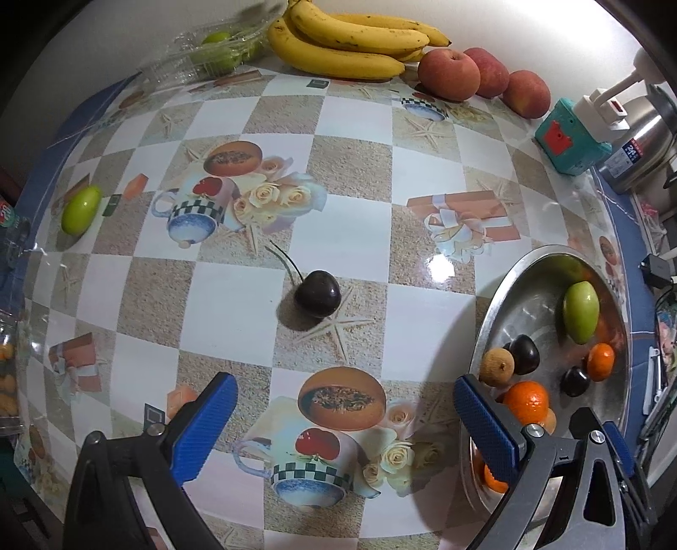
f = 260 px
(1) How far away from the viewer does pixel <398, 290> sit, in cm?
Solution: 16.8 cm
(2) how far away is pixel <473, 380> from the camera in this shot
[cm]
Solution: 9.8 cm
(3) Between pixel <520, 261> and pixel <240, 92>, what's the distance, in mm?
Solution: 310 mm
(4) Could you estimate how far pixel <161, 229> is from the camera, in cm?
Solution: 16.4 cm
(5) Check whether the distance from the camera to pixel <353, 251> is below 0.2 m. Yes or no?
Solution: Yes
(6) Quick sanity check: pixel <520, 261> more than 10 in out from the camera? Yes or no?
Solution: No
